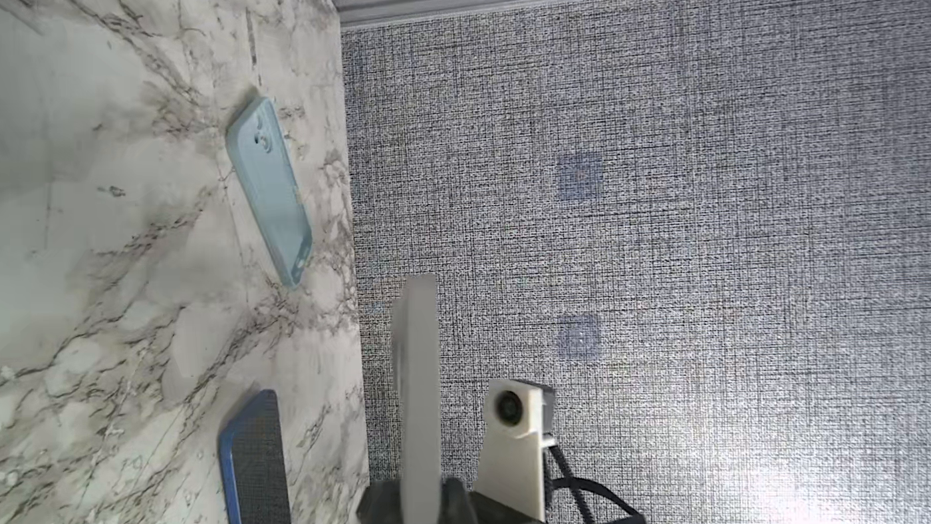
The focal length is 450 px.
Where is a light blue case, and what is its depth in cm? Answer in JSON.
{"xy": [268, 188], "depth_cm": 38.5}
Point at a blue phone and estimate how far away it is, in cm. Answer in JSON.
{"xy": [259, 506], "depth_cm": 32.2}
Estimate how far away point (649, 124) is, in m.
0.662
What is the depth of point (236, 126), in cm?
33.1
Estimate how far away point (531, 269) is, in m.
0.697
